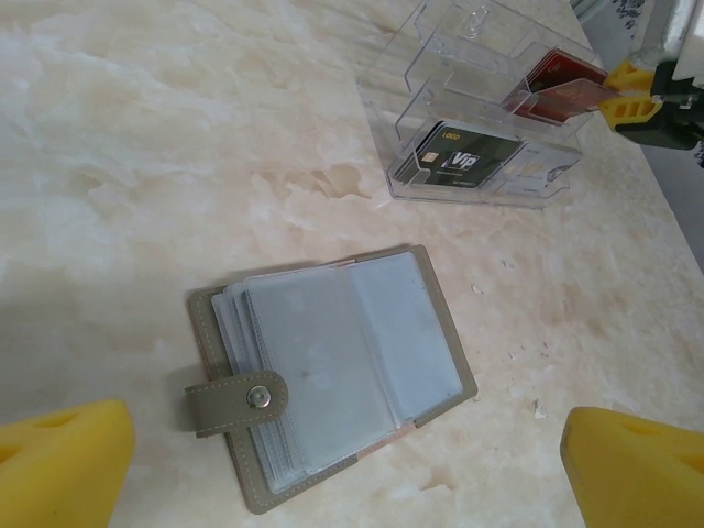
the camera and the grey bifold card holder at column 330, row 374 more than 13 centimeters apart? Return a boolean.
True

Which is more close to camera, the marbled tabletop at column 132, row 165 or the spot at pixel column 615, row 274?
The marbled tabletop at column 132, row 165

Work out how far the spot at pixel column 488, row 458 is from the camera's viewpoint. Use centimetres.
Roughly 27 centimeters

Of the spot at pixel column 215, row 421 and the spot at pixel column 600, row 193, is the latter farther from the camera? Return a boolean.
True

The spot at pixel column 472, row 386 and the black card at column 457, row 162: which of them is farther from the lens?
The black card at column 457, row 162

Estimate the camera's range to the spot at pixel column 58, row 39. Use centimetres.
Roughly 22 centimeters

